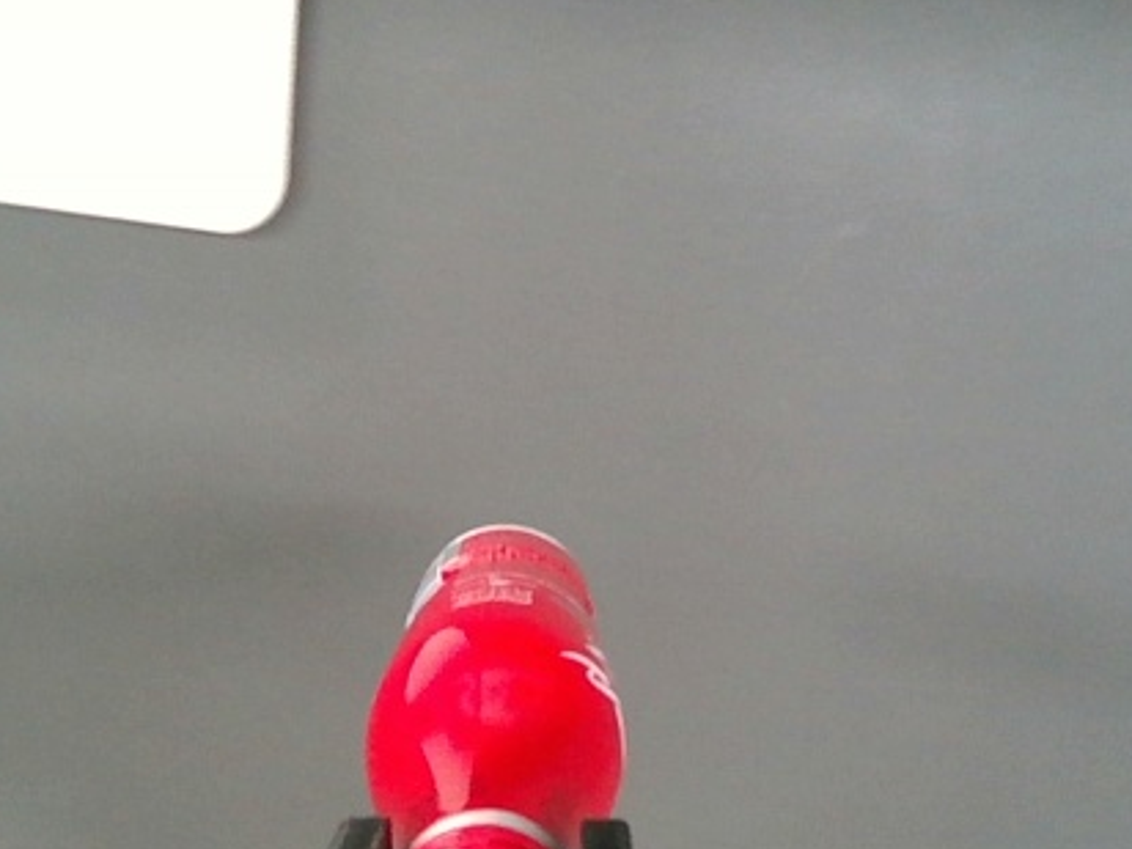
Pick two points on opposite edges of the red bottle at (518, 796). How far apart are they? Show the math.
Physical size ~ 4.3 cm
Endpoints: (375, 796), (616, 796)
Apparent size = 616 - 375 = 241 px
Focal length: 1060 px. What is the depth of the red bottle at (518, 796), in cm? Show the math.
Distance from the camera = focal length * physical size / apparent size = 1060 * 4.3 / 241 = 18.9 cm
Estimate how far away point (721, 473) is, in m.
0.602
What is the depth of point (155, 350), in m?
0.591
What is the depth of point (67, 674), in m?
0.651
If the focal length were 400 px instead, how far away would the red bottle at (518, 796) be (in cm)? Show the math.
Distance from the camera = focal length * physical size / apparent size = 400 * 4.3 / 241 = 7.1 cm
